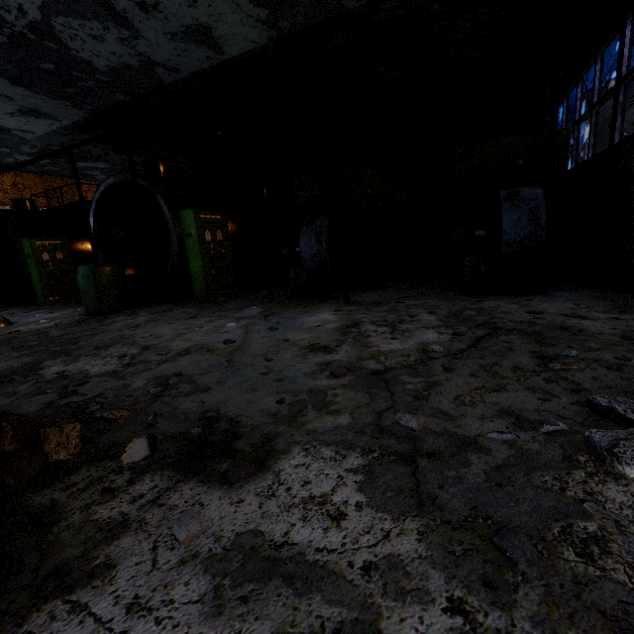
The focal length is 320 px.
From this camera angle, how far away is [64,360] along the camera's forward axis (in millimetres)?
4523

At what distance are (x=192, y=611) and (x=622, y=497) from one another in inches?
75.3

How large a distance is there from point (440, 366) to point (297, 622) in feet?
7.96

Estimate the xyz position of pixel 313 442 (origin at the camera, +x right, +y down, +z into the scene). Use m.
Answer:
(-0.02, 0.83, 2.10)

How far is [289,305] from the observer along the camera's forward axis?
7.06m

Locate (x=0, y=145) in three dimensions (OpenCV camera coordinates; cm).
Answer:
(-1420, -771, 1423)

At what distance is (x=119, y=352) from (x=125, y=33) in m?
8.63

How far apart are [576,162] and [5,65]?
16.2 metres

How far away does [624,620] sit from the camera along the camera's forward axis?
101cm

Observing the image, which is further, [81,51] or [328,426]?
[81,51]

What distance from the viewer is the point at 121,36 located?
8117 mm

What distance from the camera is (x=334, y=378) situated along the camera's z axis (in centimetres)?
304

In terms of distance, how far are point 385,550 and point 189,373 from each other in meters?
2.81

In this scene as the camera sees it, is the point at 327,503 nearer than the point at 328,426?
Yes

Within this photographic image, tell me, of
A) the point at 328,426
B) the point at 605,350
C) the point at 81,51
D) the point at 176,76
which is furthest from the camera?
the point at 176,76

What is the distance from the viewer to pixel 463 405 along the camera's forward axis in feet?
7.76

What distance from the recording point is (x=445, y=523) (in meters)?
1.42

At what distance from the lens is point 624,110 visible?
6352 mm

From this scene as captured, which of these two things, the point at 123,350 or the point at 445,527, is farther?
the point at 123,350

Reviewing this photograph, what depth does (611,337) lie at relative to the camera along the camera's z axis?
3.42 meters

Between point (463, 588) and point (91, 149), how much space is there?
2096 centimetres

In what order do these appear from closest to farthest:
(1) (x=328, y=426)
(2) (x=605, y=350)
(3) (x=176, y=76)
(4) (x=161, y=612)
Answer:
1. (4) (x=161, y=612)
2. (1) (x=328, y=426)
3. (2) (x=605, y=350)
4. (3) (x=176, y=76)

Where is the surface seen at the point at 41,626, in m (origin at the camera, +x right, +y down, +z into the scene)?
(-1.01, 1.14, 1.17)
